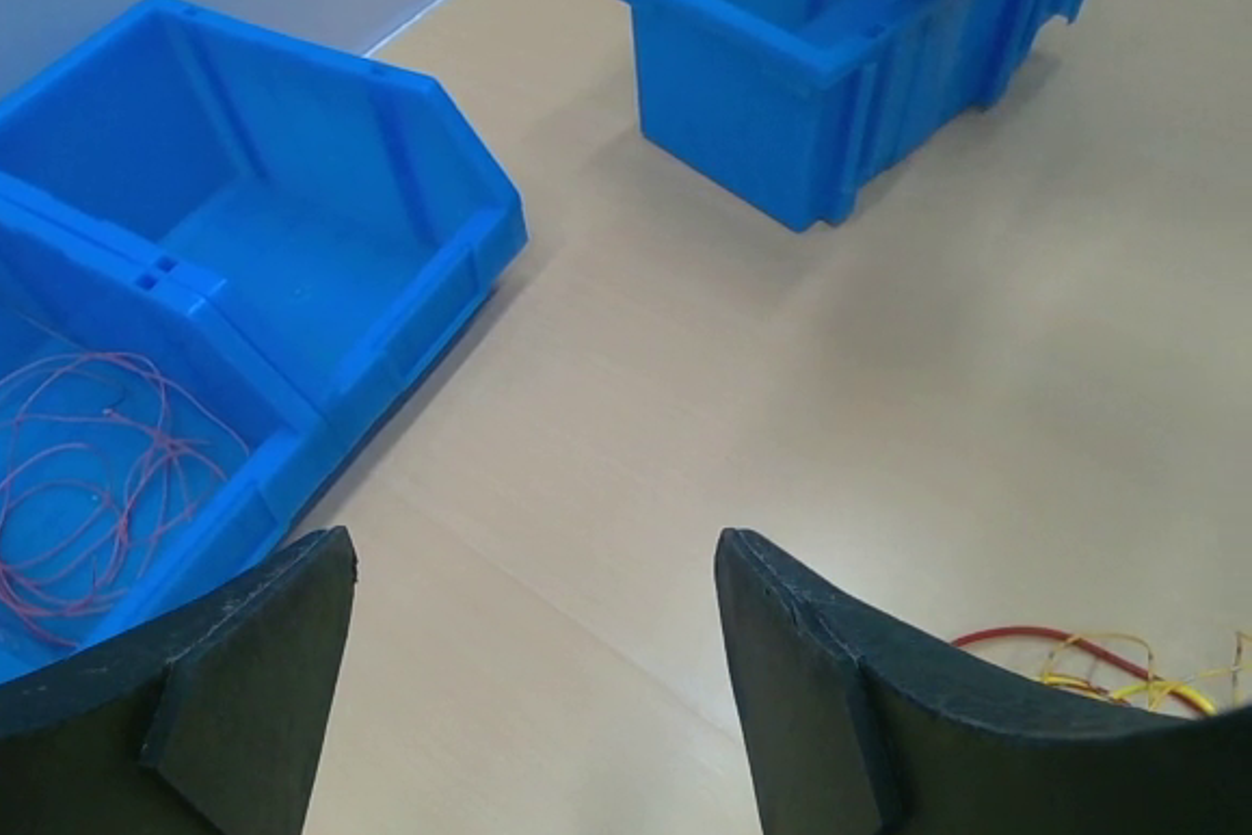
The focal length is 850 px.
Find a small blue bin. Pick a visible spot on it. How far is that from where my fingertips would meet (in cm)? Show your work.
Where the fingertips would meet: at (533, 543), depth ≈ 14.9 cm
Small blue bin: at (308, 184), depth ≈ 50.5 cm
Ahead = object depth - fingertip depth = 50.5 - 14.9 = 35.6 cm
Right of the fingertips ≈ -14.9 cm
Down from the fingertips ≈ -17.6 cm
Distance = √(ahead² + right² + down²) = √(35.6² + (-14.9)² + (-17.6)²) = 42.4 cm
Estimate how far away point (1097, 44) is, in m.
0.521
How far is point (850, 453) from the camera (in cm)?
38.6
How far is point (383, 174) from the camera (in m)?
0.451
